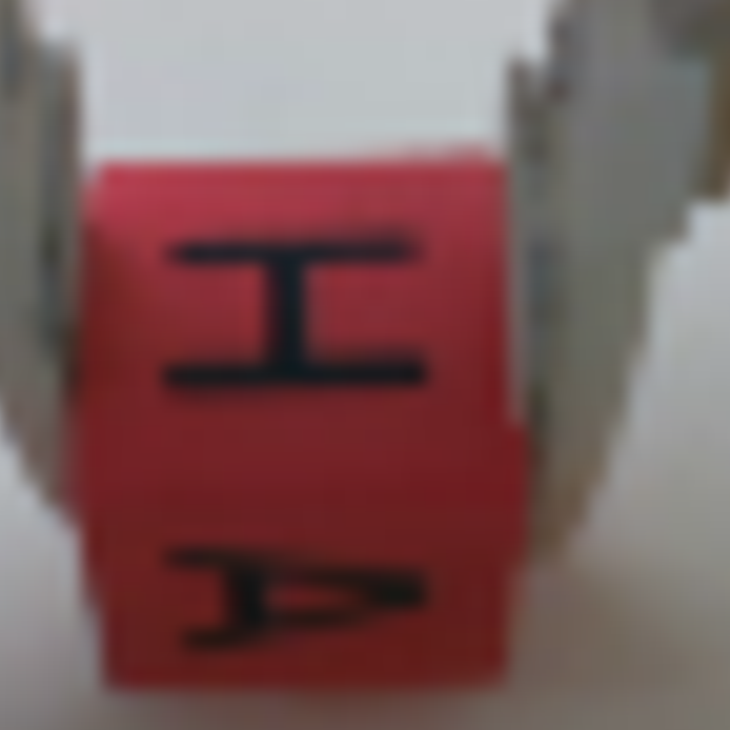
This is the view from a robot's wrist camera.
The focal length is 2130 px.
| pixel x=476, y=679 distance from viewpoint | 7.5 in |
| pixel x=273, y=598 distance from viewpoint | 7.9 in |
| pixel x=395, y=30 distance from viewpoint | 9.3 in |
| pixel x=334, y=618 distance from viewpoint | 8.1 in |
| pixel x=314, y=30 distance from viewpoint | 9.4 in |
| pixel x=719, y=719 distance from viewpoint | 7.5 in |
